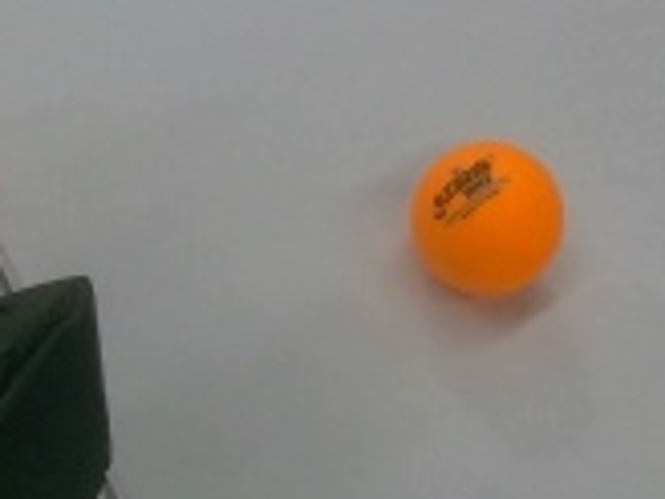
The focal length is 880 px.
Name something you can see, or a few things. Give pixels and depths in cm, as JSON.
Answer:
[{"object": "ball", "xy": [488, 217], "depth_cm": 21.4}]

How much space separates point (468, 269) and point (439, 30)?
0.115 meters

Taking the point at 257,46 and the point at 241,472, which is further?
the point at 257,46

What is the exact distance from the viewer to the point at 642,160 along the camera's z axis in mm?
278

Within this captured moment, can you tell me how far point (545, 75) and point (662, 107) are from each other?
0.041 m

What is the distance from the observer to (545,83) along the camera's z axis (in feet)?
0.964

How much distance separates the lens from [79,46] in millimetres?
280

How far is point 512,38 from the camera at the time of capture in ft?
1.002

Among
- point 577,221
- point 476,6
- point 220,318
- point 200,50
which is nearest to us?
point 220,318

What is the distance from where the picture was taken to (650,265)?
25.4 centimetres

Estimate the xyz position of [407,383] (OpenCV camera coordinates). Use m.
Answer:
(0.020, 0.034, 0.225)

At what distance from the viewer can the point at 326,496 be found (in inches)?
8.10

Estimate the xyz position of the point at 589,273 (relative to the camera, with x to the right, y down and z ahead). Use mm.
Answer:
(75, 7, 250)

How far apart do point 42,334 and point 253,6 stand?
238 millimetres

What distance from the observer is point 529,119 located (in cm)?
28.3

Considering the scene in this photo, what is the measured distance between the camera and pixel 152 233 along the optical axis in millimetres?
244

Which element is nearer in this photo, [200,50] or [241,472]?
[241,472]

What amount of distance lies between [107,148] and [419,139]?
0.305ft
